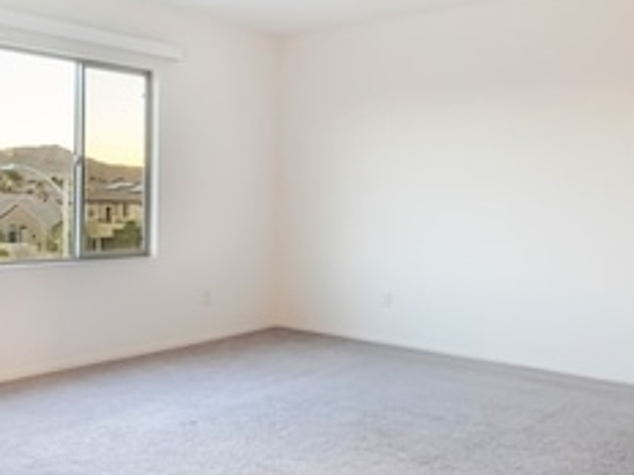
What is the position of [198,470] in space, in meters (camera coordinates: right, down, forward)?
(-0.51, 0.97, 3.19)

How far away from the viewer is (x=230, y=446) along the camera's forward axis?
138 inches

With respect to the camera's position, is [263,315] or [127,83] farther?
[263,315]

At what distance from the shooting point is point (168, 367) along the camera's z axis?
16.3 ft

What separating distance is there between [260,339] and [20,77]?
2671 millimetres

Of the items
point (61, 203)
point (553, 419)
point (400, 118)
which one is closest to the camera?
point (553, 419)

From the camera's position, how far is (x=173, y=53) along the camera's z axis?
17.5 feet

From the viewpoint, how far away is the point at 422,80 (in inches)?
224

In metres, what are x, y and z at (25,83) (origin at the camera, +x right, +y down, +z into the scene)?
(-1.86, -0.98, 4.60)

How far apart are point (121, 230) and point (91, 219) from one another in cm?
29

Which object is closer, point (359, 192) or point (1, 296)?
point (1, 296)

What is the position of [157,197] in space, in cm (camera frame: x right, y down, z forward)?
(-119, -30, 546)

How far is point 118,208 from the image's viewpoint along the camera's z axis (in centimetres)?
527

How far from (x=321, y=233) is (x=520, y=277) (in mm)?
1695

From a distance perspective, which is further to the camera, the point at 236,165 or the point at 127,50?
the point at 236,165

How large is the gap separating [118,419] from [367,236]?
2760 mm

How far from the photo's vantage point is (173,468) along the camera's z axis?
3.21m

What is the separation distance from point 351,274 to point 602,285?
75.3 inches

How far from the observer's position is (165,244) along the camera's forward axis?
18.1 ft

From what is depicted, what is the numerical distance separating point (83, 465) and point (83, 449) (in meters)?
0.20

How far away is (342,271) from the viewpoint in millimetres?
6178

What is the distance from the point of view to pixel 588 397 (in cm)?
456

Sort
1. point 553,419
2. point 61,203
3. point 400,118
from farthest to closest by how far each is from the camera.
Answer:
1. point 400,118
2. point 61,203
3. point 553,419
